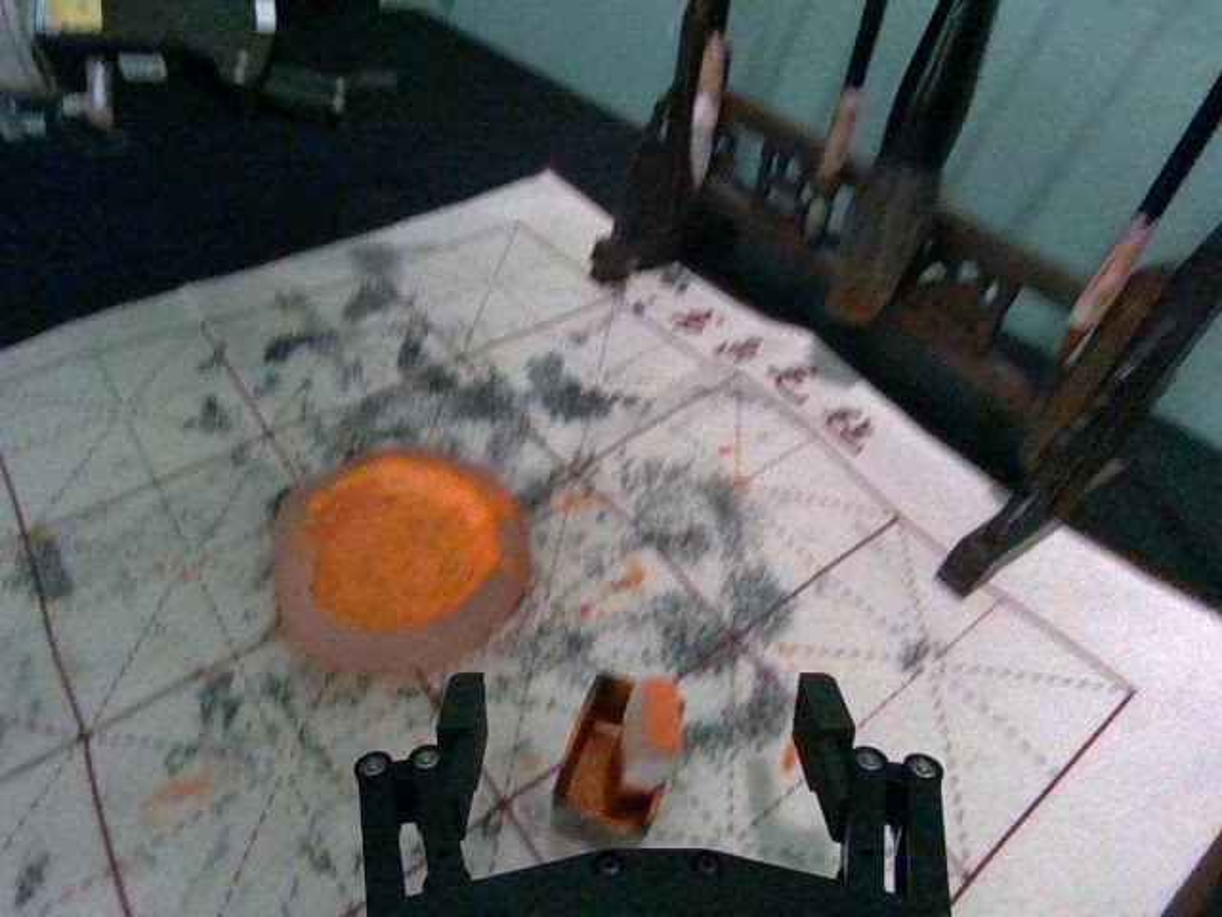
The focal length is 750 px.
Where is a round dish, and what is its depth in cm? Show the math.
Pixel: (310, 616)
Endpoints: (275, 564), (529, 564)
Apparent size = 529 - 275 = 254 px
True size ≈ 9.3 cm
Distance from the camera = focal length · true size / apparent size = 750 · 9.3 / 254 = 27.5 cm
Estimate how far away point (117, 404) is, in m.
0.35
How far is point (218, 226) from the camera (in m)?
0.46
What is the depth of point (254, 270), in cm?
42.8
